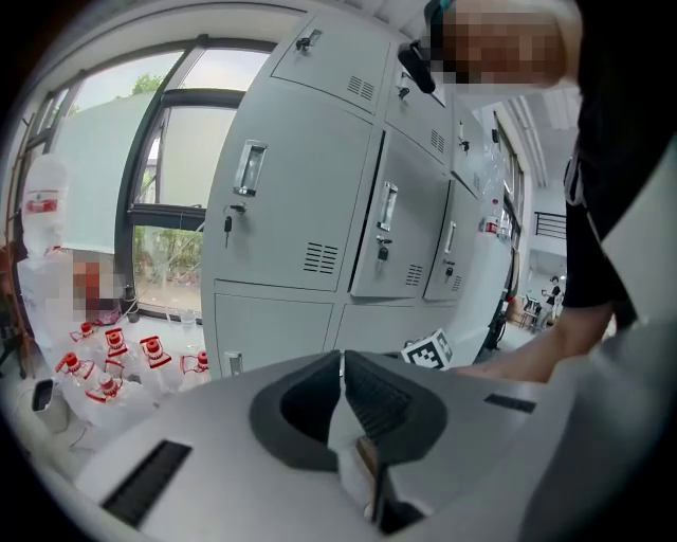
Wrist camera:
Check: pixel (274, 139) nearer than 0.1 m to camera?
no
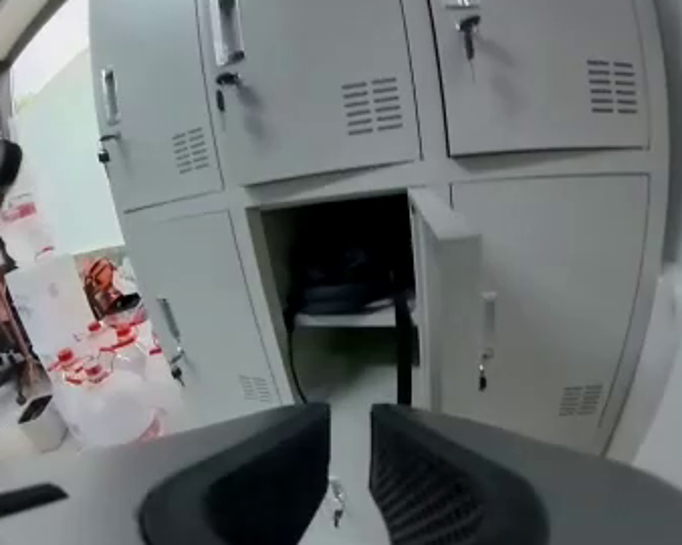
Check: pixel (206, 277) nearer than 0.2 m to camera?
no
